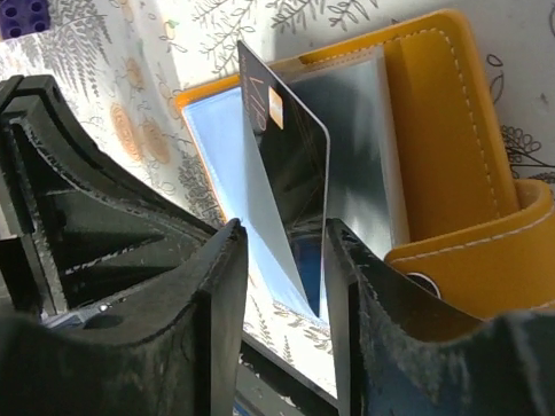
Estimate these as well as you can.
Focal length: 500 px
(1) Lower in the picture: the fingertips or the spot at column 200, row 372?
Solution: the spot at column 200, row 372
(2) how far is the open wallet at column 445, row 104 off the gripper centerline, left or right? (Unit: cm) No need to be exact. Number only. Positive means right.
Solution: 4
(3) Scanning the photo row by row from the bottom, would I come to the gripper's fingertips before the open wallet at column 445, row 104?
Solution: yes
